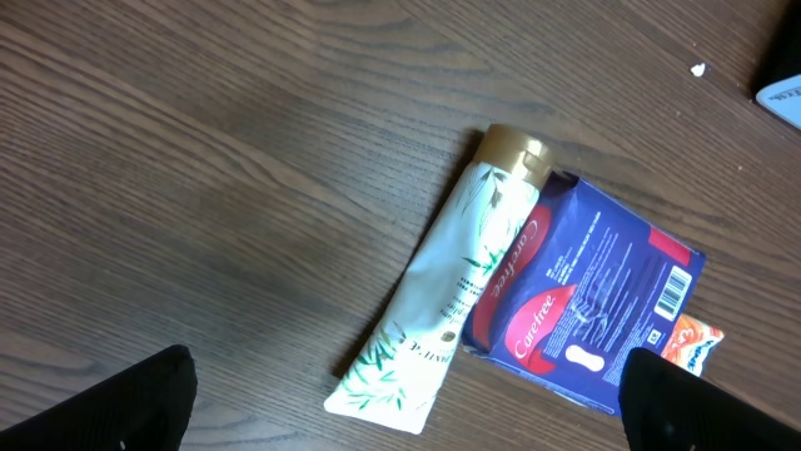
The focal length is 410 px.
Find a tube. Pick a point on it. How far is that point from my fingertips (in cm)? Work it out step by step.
Where the fingertips would meet: pixel (397, 370), depth ≈ 9.5 cm
Tube: pixel (384, 392), depth ≈ 25.8 cm
Forward = object depth - fingertip depth = 25.8 - 9.5 = 16.3 cm
Right of the fingertips ≈ -1.0 cm
Down from the fingertips ≈ 7.2 cm
Total distance = √(forward² + right² + down²) = √(16.3² + (-1.0)² + 7.2²) = 17.8 cm
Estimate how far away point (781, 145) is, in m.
0.330
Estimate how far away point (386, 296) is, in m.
0.279
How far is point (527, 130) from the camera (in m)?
0.285
